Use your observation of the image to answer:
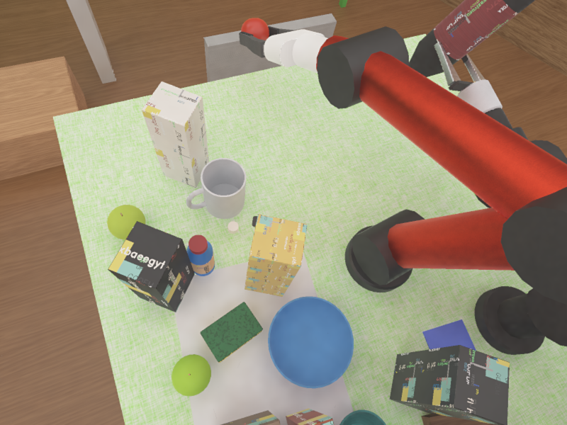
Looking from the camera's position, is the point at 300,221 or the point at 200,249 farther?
the point at 300,221

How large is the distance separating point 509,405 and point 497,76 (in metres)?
2.138

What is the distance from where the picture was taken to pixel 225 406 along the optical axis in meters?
0.616

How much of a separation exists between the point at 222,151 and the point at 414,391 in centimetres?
58.9

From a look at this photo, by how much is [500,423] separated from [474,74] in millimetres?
583

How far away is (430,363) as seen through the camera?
556 mm

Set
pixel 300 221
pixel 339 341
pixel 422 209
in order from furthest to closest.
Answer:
1. pixel 422 209
2. pixel 300 221
3. pixel 339 341

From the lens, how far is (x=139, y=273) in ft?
1.626

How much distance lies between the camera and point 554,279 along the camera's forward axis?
346 millimetres

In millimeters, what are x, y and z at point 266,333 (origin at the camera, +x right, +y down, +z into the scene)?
(-30, 222, 672)

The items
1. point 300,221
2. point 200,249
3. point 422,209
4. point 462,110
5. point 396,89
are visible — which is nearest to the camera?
point 462,110

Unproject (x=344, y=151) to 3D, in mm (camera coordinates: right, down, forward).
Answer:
(142, -143, 861)

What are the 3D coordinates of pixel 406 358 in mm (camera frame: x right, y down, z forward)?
(214, 254, 642)

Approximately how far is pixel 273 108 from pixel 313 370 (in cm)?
58.5

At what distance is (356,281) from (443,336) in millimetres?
193

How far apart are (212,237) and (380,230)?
0.323m

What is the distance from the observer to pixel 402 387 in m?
0.620

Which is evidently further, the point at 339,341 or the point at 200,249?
the point at 339,341

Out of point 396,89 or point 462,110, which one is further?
point 396,89

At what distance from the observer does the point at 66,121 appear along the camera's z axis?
800 mm

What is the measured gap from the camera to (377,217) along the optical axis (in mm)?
800

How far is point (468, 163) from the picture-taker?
1.366ft

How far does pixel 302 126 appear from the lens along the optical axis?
876mm
